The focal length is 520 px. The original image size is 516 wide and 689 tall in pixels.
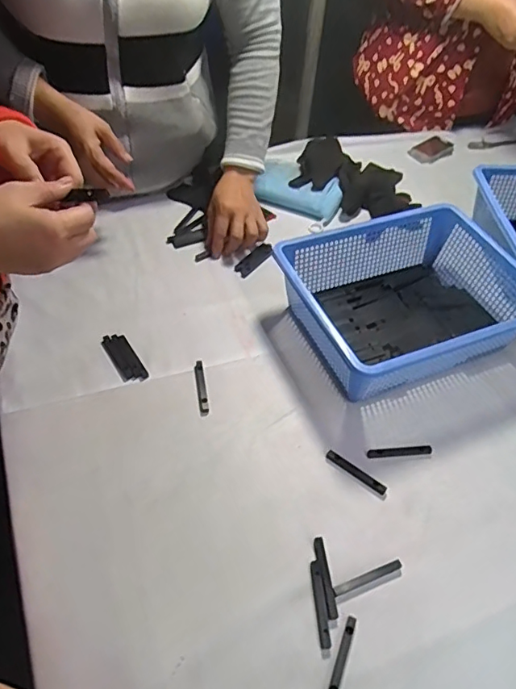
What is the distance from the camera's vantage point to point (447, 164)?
1.12 m

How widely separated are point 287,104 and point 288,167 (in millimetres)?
124

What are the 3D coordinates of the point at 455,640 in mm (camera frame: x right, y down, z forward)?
(187, 280, 497)

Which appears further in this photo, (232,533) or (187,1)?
(187,1)

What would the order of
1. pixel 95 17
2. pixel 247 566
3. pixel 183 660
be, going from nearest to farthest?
1. pixel 183 660
2. pixel 247 566
3. pixel 95 17

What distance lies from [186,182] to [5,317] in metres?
0.50

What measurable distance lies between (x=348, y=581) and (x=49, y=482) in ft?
1.09

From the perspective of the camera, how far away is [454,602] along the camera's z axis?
20.38 inches

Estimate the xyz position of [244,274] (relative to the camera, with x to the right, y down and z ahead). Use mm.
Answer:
(-21, -110, 827)

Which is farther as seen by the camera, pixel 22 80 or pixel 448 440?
pixel 22 80

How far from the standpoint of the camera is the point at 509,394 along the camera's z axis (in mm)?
691

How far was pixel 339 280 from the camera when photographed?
31.89 inches

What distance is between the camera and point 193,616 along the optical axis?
49.2 cm

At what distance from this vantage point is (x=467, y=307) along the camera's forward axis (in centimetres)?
78.6

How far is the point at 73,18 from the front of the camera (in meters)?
0.72

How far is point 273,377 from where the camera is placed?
694 mm

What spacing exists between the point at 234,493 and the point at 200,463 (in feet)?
0.18

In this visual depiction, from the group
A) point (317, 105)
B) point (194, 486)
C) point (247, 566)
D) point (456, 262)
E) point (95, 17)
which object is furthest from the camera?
point (317, 105)

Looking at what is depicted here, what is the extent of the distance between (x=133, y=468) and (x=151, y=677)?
211 millimetres

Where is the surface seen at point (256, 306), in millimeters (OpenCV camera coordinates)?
(-2, -57, 779)

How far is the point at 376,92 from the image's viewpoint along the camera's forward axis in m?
1.17

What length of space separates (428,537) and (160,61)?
0.76m

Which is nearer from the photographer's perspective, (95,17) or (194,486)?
(194,486)
